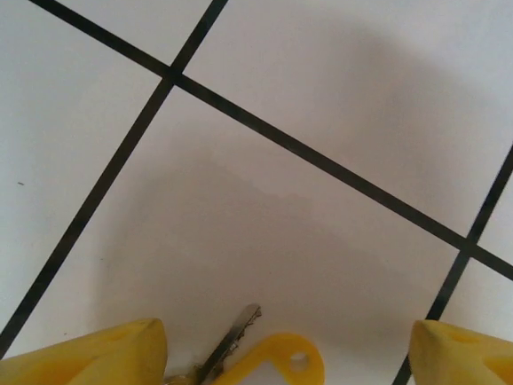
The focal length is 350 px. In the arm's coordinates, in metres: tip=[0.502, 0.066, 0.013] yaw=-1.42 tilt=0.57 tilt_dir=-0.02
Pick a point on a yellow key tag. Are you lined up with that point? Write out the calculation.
Yellow key tag: pixel (296, 359)
Spot straight below the gripper: (286, 334)
Gap right in the picture ≈ 0.003 m
Gap up in the picture ≈ -0.007 m
Picture right, in the arm's axes = (cos(yaw), sin(yaw)) = (cos(-1.42), sin(-1.42)) = (0.150, -0.989)
Picture up, in the arm's axes = (-sin(yaw), cos(yaw)) = (0.989, 0.150)
Move = gap right × picture right + gap up × picture up = 0.003 × (0.150, -0.989) + (-0.007) × (0.989, 0.150) = (-0.006, -0.004) m
Target = tip + move = (0.502, 0.066) + (-0.006, -0.004) = (0.496, 0.062) m
Distance to move = √((-0.006)² + (-0.004)²) = 0.007 m
Lined up (within 0.02 m)? 0.007 < 0.02, so yes
